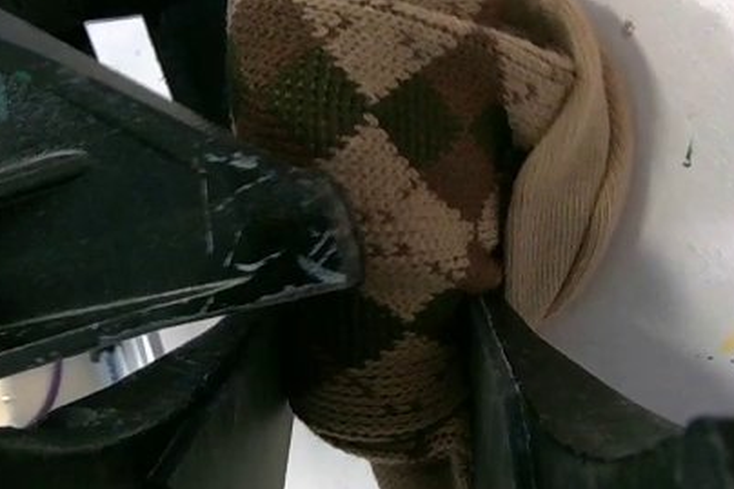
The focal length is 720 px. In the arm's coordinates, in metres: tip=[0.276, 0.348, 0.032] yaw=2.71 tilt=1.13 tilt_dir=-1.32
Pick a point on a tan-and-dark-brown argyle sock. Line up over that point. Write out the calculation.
Tan-and-dark-brown argyle sock: pixel (440, 79)
Where the gripper would land: (383, 286)
Gap right in the picture ~ 0.035 m
Gap up in the picture ~ 0.040 m
Picture right, in the arm's axes = (cos(yaw), sin(yaw)) = (cos(2.71), sin(2.71)) = (-0.908, 0.418)
Picture up, in the arm's axes = (-sin(yaw), cos(yaw)) = (-0.418, -0.908)
Move = gap right * picture right + gap up * picture up = 0.035 * (-0.908, 0.418) + 0.040 * (-0.418, -0.908) = (-0.049, -0.022) m
New position = tip + move = (0.276, 0.348) + (-0.049, -0.022) = (0.227, 0.326) m
Distance to move = sqrt((-0.049)**2 + (-0.022)**2) = 0.054 m
Already lined up (within 0.02 m)? 0.054 >= 0.02, so no
